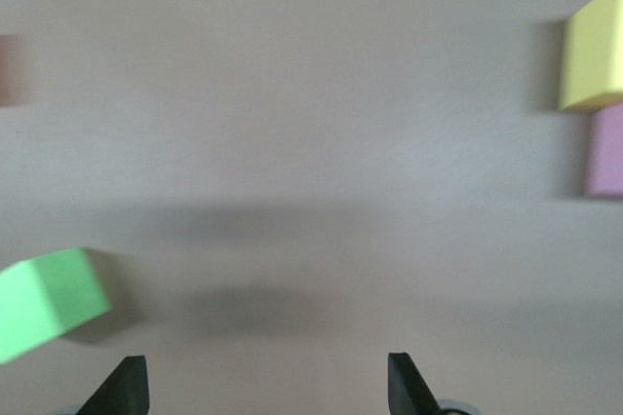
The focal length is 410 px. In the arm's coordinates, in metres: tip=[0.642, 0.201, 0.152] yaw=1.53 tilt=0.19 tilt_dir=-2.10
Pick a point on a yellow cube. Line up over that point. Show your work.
Yellow cube: pixel (596, 58)
Spot straight below the gripper: (313, 283)
Offset right in the image ~ 0.179 m
Offset up in the image ~ 0.148 m
Image right, in the arm's axes = (cos(yaw), sin(yaw)) = (cos(1.53), sin(1.53)) = (0.041, 0.999)
Image up, in the arm's axes = (-sin(yaw), cos(yaw)) = (-0.999, 0.041)
Move = offset right * image right + offset up * image up = 0.179 * (0.041, 0.999) + 0.148 * (-0.999, 0.041) = (-0.141, 0.185) m
Goal = tip + move = (0.642, 0.201) + (-0.141, 0.185) = (0.501, 0.386) m
Length of the move = sqrt((-0.141)**2 + 0.185**2) = 0.233 m
Lined up to begin with (within 0.02 m)? 0.233 >= 0.02, so no
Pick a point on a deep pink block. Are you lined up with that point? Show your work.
Deep pink block: pixel (610, 152)
Spot straight below the gripper: (313, 283)
Offset right in the image ~ 0.210 m
Offset up in the image ~ 0.096 m
Image right, in the arm's axes = (cos(yaw), sin(yaw)) = (cos(1.53), sin(1.53)) = (0.041, 0.999)
Image up, in the arm's axes = (-sin(yaw), cos(yaw)) = (-0.999, 0.041)
Move = offset right * image right + offset up * image up = 0.210 * (0.041, 0.999) + 0.096 * (-0.999, 0.041) = (-0.087, 0.214) m
Goal = tip + move = (0.642, 0.201) + (-0.087, 0.214) = (0.555, 0.415) m
Length of the move = sqrt((-0.087)**2 + 0.214**2) = 0.231 m
Lined up (within 0.02 m)? 0.231 >= 0.02, so no
